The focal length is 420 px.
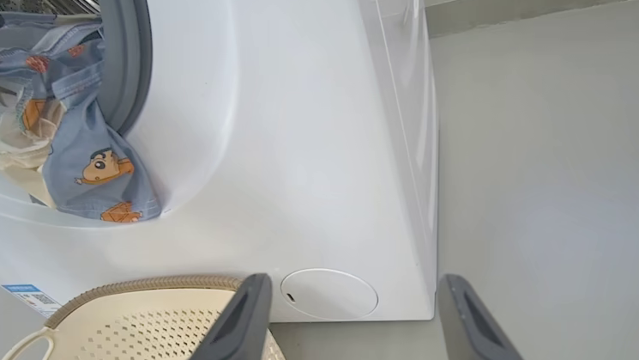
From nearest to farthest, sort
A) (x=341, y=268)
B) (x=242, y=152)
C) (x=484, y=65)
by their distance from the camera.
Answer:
(x=242, y=152) < (x=341, y=268) < (x=484, y=65)

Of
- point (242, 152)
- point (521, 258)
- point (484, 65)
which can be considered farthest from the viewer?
point (484, 65)

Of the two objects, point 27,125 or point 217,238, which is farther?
point 217,238

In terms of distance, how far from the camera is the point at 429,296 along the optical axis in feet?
1.317

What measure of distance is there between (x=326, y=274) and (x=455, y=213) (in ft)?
0.762

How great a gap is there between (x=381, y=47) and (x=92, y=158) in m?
0.234

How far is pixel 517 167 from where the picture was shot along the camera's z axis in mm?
579

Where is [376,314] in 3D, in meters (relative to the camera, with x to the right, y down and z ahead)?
(0.062, 0.145, 0.433)

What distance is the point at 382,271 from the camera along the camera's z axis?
0.385 metres

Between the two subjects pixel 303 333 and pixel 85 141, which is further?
pixel 303 333

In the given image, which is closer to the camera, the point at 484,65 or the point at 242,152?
the point at 242,152

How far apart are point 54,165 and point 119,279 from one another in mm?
205

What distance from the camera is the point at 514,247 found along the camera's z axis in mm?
479

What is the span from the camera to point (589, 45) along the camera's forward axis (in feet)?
2.480

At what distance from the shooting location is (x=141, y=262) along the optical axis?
1.492 feet

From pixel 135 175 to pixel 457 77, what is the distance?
63.1cm

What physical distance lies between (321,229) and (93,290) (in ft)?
0.979

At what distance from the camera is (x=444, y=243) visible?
1.696 feet

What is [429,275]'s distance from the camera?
397 millimetres

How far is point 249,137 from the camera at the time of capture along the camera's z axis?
0.311 meters

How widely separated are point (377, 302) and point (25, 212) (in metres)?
0.376

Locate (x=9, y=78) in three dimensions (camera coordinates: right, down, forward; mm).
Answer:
(-249, -81, 353)

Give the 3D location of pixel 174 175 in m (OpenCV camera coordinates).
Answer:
(-0.124, -0.002, 0.373)
